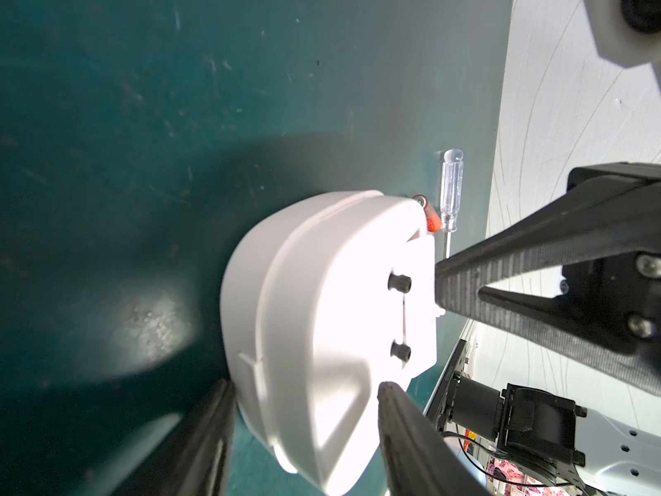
Please give distance of point (154,297) from point (507,61). Use cm. Answer: 64.6 cm.
Distance to point (543,382) exceeds distance to point (154,297) by how much, in cm? Answer: 60.2 cm.
Let me know whether point (162,193) is farther from the camera than 10 cm. Answer: No.
Is the distance from the camera to point (507,61) smaller than the distance from the camera to point (427,272)? Answer: No.
What depth does the camera see point (208,249) at, in cm? Answer: 7.9 cm.
